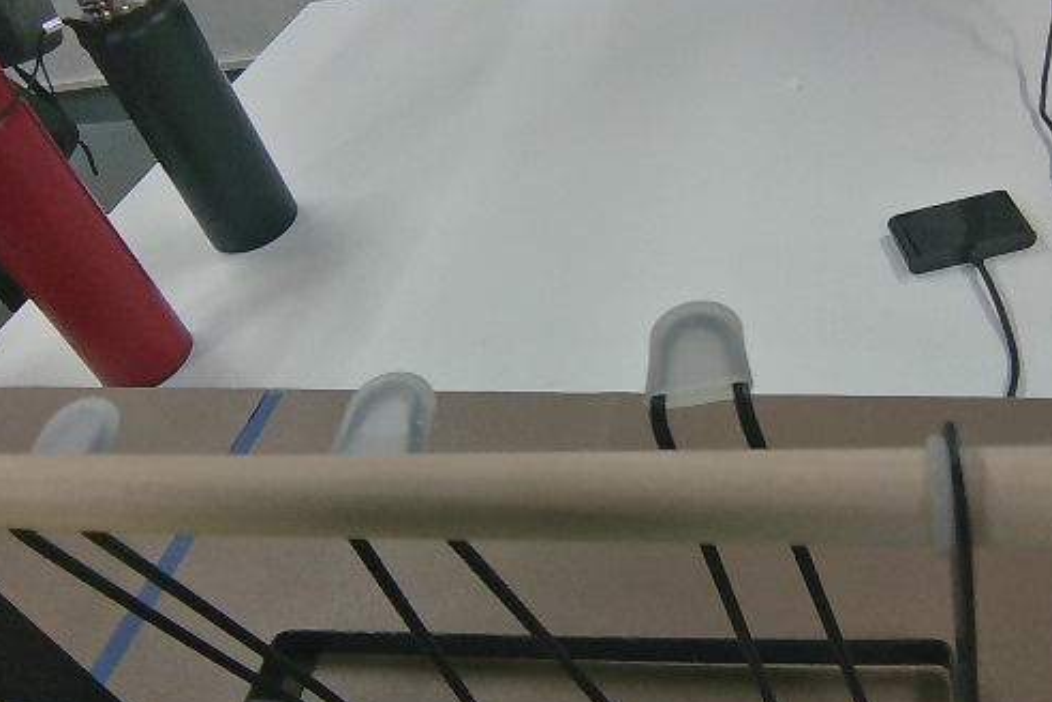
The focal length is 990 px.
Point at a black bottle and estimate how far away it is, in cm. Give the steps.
Location: (137, 31)
Edge pixels: (134, 120), (216, 66)
Span in the image = sqrt((216 - 134)**2 + (120 - 66)**2) = 98 px
Real span ~ 6.8 cm
Depth = focal length * real span / span in the image = 990 * 6.8 / 98 = 68.7 cm
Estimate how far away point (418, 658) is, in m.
0.344
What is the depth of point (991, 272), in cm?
57.3
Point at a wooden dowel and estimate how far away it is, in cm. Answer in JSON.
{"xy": [864, 497], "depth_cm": 13.9}
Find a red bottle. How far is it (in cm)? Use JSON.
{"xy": [20, 191], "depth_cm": 56.5}
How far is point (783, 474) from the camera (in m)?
0.144
